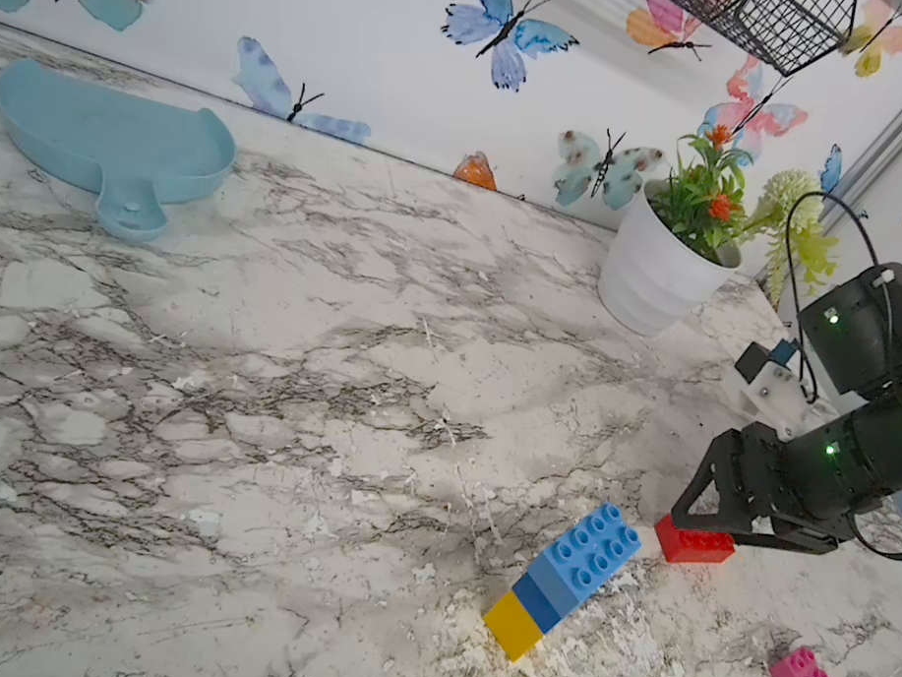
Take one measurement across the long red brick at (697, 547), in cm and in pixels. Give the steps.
Actual size ≈ 6.3 cm
Edge pixels: (657, 536), (729, 557)
Size in the image = √((729 - 657)² + (557 - 536)²) = 75 px
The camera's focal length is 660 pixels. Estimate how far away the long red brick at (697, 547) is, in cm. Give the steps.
Depth = focal length · actual size / size in the image = 660 · 6.3 / 75 = 55.4 cm
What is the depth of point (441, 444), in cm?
47.7
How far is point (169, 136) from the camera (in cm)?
52.4
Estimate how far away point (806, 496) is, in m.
0.440
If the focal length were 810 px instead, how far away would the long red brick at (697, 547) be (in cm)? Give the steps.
Depth = focal length · actual size / size in the image = 810 · 6.3 / 75 = 68.0 cm
